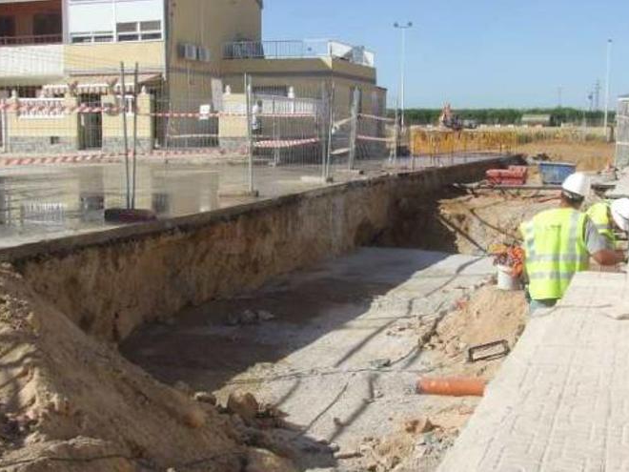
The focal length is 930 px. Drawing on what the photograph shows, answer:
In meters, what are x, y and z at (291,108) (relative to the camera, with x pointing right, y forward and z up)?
(-0.62, 24.64, 3.37)

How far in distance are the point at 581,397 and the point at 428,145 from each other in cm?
3155

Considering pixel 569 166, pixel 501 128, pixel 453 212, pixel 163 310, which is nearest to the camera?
pixel 163 310

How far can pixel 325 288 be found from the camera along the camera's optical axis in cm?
1452

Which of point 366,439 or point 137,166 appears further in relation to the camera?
point 137,166

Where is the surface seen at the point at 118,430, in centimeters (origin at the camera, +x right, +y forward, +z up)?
(-120, 569, -119)

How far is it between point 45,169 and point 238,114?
7.28 meters

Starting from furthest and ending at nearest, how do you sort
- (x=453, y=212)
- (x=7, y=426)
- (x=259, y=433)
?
1. (x=453, y=212)
2. (x=259, y=433)
3. (x=7, y=426)

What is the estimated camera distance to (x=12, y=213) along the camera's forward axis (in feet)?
39.8

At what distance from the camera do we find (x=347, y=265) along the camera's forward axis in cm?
1718

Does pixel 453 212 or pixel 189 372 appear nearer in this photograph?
pixel 189 372

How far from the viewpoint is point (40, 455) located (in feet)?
16.2

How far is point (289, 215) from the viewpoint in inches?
617

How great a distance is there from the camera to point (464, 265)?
16.8 m

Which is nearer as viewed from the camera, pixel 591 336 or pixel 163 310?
pixel 591 336

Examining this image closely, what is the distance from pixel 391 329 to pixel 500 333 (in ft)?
5.81

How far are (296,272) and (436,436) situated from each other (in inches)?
363

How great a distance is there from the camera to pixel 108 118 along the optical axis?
25565 millimetres

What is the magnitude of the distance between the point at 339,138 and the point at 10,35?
19498mm

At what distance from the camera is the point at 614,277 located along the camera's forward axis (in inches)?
303

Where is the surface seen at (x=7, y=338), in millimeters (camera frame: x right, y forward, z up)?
(-1933, 5853, -641)

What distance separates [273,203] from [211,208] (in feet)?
6.36

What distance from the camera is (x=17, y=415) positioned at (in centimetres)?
532
